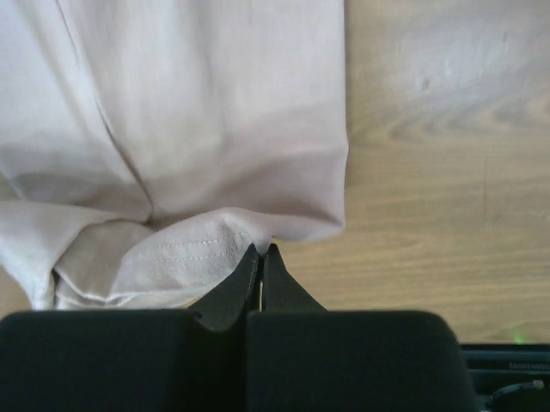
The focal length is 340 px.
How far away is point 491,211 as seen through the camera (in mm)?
190

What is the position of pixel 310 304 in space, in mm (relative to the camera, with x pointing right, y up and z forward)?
(8, -24, 85)

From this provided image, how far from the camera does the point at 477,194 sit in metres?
0.185

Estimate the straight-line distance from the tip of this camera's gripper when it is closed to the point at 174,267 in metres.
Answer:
0.043

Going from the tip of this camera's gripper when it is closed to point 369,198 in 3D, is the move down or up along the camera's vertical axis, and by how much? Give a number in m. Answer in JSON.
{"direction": "up", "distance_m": 0.025}

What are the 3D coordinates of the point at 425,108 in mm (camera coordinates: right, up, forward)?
(72, 48, 162)

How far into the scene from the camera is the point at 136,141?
0.197 m

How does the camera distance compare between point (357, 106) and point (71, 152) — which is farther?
point (71, 152)

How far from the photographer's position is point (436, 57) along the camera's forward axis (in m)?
0.148

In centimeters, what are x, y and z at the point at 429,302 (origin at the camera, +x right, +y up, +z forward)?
(11.0, -6.9, 24.2)

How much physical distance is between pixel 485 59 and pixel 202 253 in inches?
5.99

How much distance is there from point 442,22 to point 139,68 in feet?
0.469

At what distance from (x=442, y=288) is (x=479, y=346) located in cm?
7.8

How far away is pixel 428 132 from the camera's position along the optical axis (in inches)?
6.65

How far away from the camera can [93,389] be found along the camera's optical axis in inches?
1.17

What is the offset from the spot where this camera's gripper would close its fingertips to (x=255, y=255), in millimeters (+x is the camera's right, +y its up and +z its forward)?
(-2, 1, -18)

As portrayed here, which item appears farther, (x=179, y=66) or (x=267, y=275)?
(x=179, y=66)

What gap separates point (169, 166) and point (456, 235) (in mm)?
179

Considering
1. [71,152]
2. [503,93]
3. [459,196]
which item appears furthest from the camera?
[71,152]

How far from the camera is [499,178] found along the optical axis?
0.583 ft

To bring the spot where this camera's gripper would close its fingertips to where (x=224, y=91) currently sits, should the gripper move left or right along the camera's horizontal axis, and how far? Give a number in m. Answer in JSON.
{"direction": "left", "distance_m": 0.021}

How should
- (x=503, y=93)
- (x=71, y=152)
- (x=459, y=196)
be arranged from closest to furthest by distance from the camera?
1. (x=503, y=93)
2. (x=459, y=196)
3. (x=71, y=152)

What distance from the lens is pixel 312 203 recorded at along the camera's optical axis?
19.8cm

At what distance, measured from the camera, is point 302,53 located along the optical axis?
0.156 meters

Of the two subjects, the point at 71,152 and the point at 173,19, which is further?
the point at 71,152

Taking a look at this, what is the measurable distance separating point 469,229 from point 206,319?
18.2cm

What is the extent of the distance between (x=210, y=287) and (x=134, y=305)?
0.137ft
